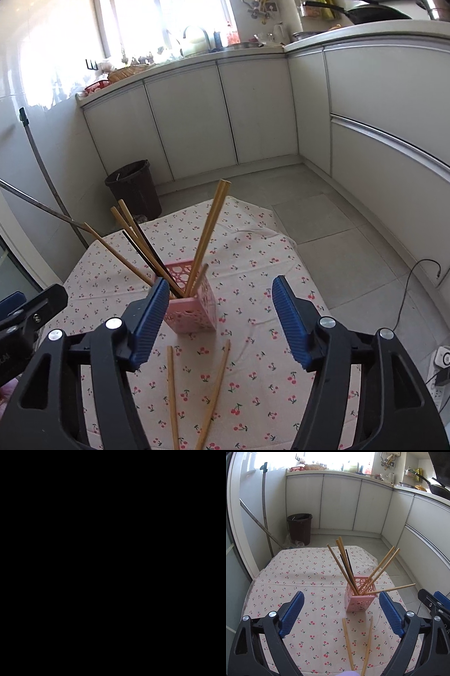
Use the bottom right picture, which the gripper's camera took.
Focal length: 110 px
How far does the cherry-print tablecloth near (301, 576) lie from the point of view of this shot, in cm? 41.0
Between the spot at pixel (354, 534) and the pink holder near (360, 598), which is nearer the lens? pink holder near (360, 598)
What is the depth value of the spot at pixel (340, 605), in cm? 33.7
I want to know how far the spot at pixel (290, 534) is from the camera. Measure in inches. 37.6
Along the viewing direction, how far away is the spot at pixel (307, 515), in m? 1.015
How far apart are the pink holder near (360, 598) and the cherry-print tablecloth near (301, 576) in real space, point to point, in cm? 25.9
